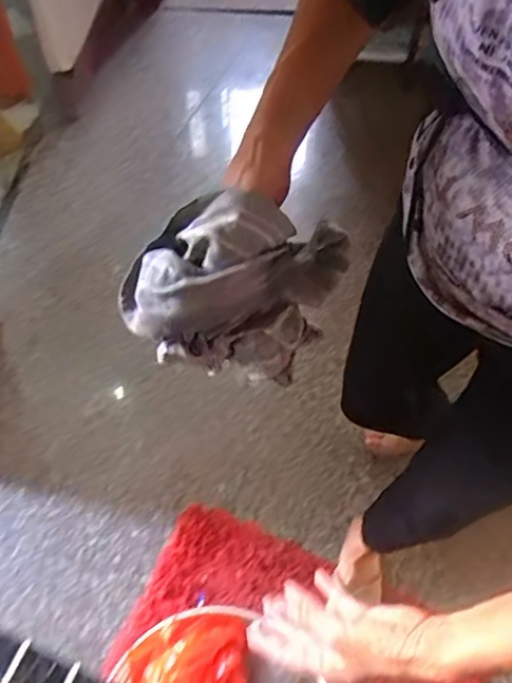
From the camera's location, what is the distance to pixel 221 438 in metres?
1.252

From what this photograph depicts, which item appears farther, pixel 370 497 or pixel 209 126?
pixel 209 126

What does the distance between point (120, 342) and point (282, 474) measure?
18.76 inches

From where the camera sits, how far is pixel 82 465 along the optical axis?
1.212m

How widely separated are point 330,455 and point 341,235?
839mm

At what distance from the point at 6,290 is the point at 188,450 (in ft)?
1.926

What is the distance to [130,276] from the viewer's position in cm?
45.5

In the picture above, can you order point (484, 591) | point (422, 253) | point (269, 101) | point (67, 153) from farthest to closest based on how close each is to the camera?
point (67, 153), point (484, 591), point (422, 253), point (269, 101)

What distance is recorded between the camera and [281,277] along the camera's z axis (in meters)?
0.438

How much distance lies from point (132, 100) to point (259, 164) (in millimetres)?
1395

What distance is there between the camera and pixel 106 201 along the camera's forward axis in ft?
5.118

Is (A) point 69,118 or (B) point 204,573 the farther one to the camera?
(A) point 69,118

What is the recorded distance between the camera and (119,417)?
4.166 ft

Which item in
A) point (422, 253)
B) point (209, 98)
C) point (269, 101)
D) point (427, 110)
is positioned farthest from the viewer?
point (209, 98)

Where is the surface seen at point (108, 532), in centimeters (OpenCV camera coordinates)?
(-28.4, 36.7, 114.3)

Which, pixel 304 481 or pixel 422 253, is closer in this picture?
pixel 422 253

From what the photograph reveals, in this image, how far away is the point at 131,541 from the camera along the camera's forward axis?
1.135 meters

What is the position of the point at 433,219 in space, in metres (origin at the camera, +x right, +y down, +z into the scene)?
(0.142, -0.098, 0.479)

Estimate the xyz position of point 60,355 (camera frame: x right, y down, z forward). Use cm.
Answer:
(-44.3, 3.1, 134.5)

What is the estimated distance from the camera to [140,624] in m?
1.044

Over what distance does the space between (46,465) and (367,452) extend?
0.655m

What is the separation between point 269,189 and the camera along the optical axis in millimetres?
434

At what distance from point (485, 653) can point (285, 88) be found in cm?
41.1
